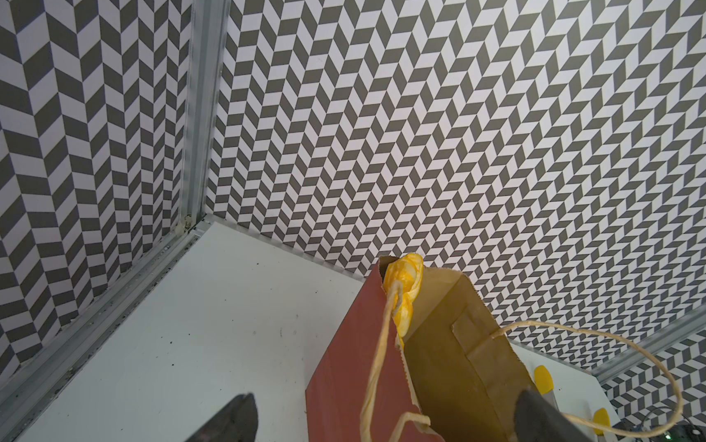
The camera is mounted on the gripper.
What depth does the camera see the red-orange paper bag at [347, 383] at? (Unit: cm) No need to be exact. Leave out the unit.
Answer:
27
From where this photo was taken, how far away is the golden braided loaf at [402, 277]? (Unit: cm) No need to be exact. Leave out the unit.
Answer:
25
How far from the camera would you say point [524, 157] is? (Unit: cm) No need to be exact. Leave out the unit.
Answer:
46
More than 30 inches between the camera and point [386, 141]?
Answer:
No
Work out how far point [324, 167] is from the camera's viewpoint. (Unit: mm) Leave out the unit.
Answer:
488
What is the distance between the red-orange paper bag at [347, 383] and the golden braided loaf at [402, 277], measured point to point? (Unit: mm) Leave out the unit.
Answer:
120
